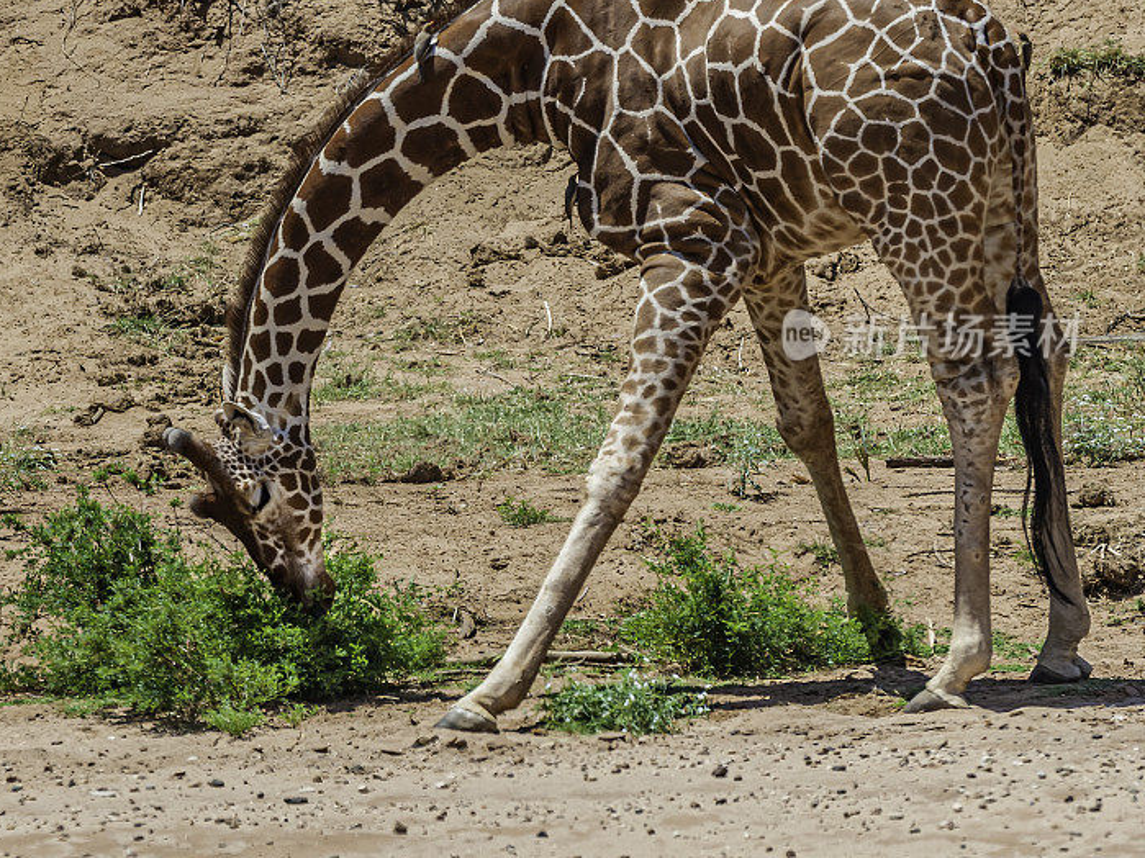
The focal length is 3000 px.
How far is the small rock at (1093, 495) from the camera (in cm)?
1494.5
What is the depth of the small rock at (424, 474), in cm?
1693.7
